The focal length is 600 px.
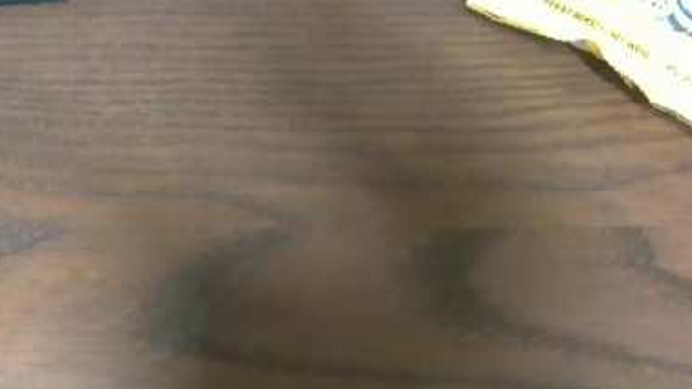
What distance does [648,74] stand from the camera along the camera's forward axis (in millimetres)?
244

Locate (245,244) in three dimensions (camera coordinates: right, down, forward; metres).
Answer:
(-0.036, 0.018, 0.206)

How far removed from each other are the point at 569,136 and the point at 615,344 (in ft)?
0.263

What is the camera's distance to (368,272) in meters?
0.211

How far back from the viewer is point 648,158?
250 mm

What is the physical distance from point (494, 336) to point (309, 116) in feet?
0.340

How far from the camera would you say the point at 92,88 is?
0.712ft

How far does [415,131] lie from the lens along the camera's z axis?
0.774ft

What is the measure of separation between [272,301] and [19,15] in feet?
0.494

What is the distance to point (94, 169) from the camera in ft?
0.673

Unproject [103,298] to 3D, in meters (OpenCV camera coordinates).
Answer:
(-0.081, 0.035, 0.189)

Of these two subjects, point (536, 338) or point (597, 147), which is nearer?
point (536, 338)

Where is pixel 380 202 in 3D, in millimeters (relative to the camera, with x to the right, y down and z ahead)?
(12, 3, 222)

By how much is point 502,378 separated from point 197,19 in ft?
0.578

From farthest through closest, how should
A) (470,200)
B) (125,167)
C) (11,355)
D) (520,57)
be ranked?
1. (520,57)
2. (470,200)
3. (125,167)
4. (11,355)

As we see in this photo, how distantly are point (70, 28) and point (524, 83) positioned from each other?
0.182 meters

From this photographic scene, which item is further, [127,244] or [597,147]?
[597,147]

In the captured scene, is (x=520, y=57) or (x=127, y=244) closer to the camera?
(x=127, y=244)

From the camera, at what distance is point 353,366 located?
0.649 ft

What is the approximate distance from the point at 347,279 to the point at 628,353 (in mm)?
101

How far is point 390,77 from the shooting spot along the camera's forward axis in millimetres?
243

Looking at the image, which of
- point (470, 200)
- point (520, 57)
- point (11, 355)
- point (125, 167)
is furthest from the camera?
point (520, 57)

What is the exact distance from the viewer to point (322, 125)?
0.752 ft
